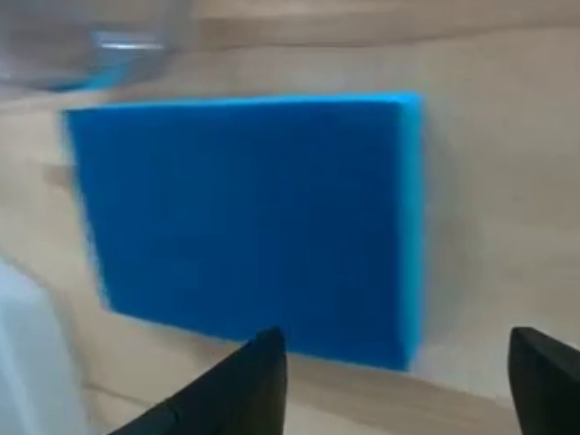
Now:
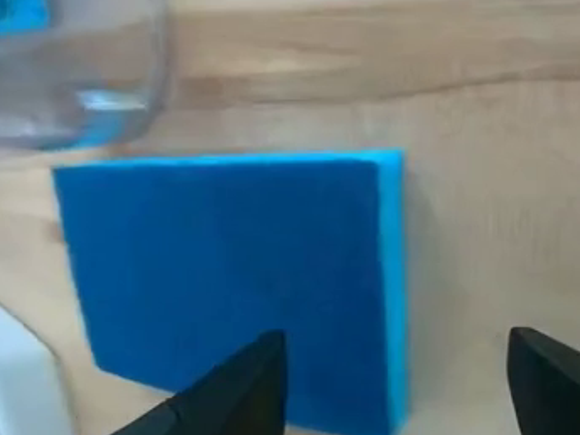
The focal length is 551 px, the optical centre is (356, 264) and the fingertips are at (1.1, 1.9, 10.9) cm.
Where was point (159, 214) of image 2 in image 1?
[180, 155]
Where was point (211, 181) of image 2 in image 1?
[230, 124]
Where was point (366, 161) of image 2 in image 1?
[387, 105]
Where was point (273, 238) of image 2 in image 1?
[297, 177]
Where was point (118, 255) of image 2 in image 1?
[135, 196]
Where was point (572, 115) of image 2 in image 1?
out of view
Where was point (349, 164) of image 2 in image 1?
[369, 108]
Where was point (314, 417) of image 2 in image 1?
[327, 349]
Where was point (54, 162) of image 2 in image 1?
[60, 106]
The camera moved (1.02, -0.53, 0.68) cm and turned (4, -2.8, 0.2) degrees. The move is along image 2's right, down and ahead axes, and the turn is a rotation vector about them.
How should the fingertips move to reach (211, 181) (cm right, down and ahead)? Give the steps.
In image 1: (230, 124)
Lens distortion: small
Without the rotation = (230, 124) rotated by (-4, 2.8, -0.2) degrees = (259, 166)
Disparity in x = 259 - 211 = 48 px
Pixels from centre = 259 - 356 = -97 px
Depth = (focal length × move right - pixels from centre × move ahead) / disparity = (551 × 1.02 - (-97) × 0.68) / 48 = (562.02 - (-65.96)) / 48 = 627.98 / 48 = 13.1 cm
Right of the camera = (x - centre x) × depth / focal length = (211 - 356) × 13.1 / 551 = -3.4 cm
Down from the camera = (y - centre y) × depth / focal length = (181 - 264) × 13.1 / 551 = -2.0 cm
From the fingertips = (right, down, depth) - fingertips = (-3.4, -2.0, 13.1) - (1.1, 1.9, 10.9) = (-4.5, -3.9, 2.2) cm
Between the fingers? no
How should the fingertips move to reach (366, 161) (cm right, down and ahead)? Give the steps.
In image 1: (387, 105)
Lens distortion: small
Without the rotation = (387, 105) rotated by (-4, 2.8, -0.2) degrees = (413, 145)
Disparity in x = 413 - 366 = 47 px
Pixels from centre = 413 - 356 = 57 px
Depth = (focal length × move right - pixels from centre × move ahead) / disparity = (551 × 1.02 - 57 × 0.68) / 47 = (562.02 - 38.76) / 47 = 523.26 / 47 = 11.1 cm
Right of the camera = (x - centre x) × depth / focal length = (366 - 356) × 11.1 / 551 = 0.2 cm
Down from the camera = (y - centre y) × depth / focal length = (161 - 264) × 11.1 / 551 = -2.1 cm
From the fingertips = (right, down, depth) - fingertips = (0.2, -2.1, 11.1) - (1.1, 1.9, 10.9) = (-0.9, -4.0, 0.2) cm
Between the fingers? no
